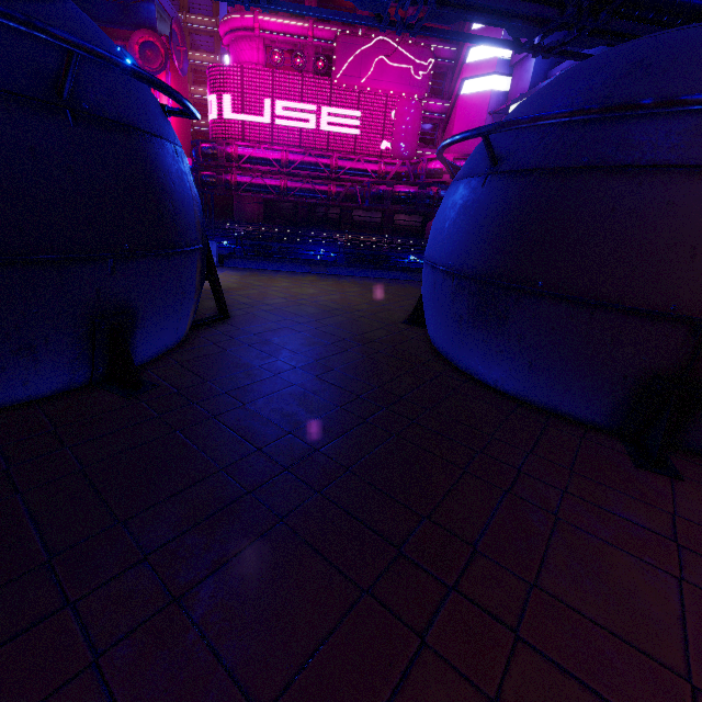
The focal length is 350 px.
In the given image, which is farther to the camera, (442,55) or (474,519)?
(442,55)

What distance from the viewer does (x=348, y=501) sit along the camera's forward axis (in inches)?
125

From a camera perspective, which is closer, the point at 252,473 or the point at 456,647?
the point at 456,647

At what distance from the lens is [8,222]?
3.37 m

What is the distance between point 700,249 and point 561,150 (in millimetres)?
1980

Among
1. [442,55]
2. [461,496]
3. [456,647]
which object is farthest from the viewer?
[442,55]

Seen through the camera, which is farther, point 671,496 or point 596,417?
point 596,417

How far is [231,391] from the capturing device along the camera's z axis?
489 centimetres

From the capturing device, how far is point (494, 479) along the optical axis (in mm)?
3646

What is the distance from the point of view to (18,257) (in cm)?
348

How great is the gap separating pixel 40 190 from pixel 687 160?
6.67 m

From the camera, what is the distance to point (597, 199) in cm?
412

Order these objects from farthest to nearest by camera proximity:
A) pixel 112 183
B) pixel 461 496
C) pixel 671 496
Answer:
pixel 112 183, pixel 671 496, pixel 461 496

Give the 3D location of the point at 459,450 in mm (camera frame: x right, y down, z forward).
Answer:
(1254, 1152, 4074)

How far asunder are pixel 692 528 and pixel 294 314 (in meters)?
7.67

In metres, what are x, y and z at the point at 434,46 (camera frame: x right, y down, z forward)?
(8.41, -30.51, 35.19)

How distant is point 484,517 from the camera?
316 centimetres

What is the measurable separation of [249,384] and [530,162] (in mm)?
4986

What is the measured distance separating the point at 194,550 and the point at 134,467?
1.22 metres

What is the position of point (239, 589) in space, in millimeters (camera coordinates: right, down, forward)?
(-751, 1610, 2369)

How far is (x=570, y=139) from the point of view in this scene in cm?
446

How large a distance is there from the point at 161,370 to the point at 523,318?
5.31 m

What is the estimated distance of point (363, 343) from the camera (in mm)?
7223
